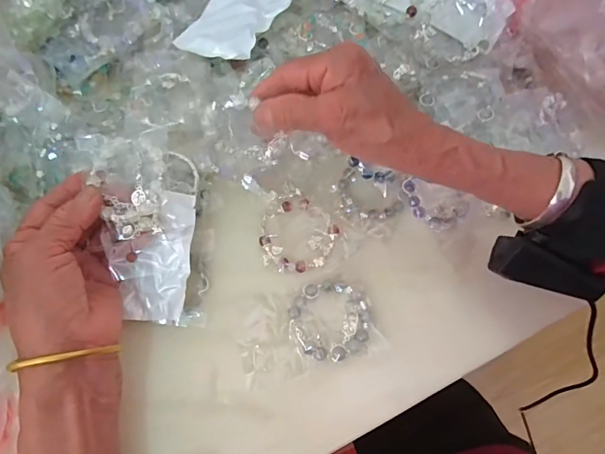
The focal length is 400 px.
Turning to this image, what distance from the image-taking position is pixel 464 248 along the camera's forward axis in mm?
334

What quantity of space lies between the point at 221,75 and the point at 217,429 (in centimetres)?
29.6

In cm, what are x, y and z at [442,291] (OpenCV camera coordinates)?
(10.9, 5.1, 31.6)

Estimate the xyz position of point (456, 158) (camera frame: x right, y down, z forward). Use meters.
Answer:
(0.095, -0.042, 0.248)

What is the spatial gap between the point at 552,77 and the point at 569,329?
3.260 ft

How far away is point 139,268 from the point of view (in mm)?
285

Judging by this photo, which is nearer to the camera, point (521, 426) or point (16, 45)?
point (16, 45)

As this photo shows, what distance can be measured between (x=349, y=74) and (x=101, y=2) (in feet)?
0.901

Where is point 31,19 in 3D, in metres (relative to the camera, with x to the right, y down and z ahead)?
(-0.242, -0.185, 0.360)

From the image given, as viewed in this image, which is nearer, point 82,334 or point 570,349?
point 82,334

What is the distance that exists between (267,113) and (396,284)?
163 mm

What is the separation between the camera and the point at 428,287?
0.317 metres

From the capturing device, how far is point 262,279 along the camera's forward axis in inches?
12.49

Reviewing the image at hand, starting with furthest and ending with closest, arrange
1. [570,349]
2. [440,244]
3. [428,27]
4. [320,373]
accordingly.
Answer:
[570,349]
[428,27]
[440,244]
[320,373]

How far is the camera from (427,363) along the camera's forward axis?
294mm

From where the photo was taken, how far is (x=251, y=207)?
13.19 inches

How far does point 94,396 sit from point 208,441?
0.274ft

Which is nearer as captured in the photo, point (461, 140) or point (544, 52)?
point (461, 140)

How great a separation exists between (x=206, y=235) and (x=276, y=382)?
126mm

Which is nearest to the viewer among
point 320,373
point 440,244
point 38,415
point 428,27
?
point 38,415

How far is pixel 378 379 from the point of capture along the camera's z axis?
0.959 feet

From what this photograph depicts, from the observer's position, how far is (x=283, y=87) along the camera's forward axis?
272 millimetres

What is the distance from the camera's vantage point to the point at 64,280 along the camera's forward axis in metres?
0.240
